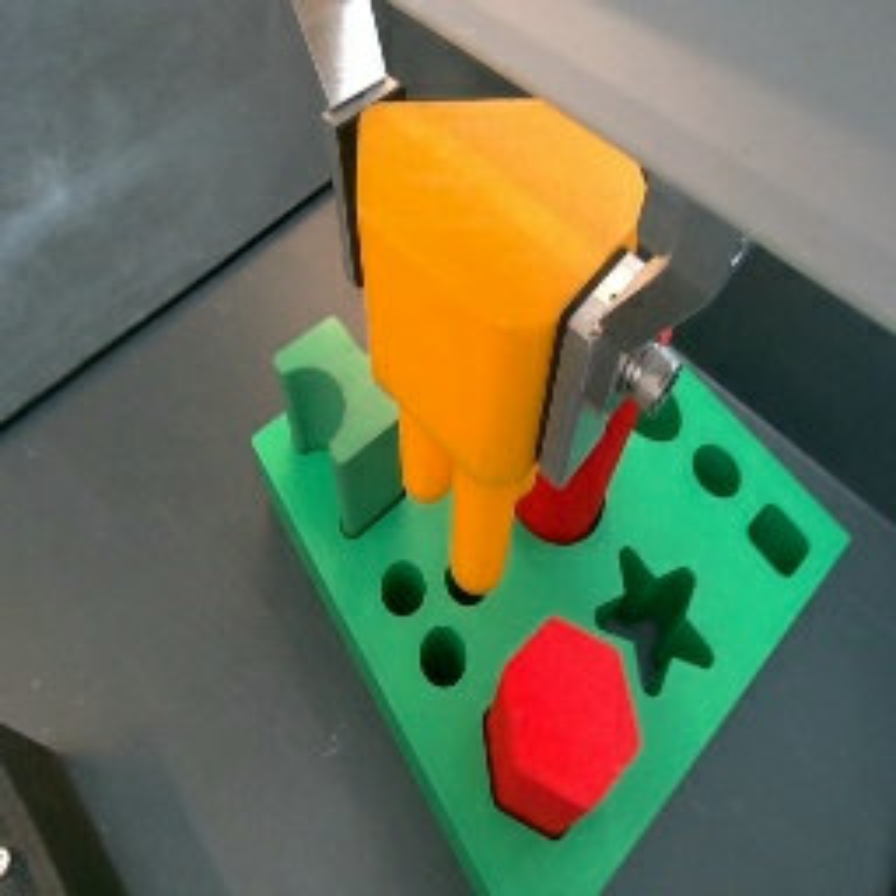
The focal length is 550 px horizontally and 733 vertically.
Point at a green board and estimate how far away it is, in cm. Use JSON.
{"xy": [691, 491], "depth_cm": 29.3}
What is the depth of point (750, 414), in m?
0.381
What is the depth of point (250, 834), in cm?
26.1
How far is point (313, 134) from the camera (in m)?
0.458
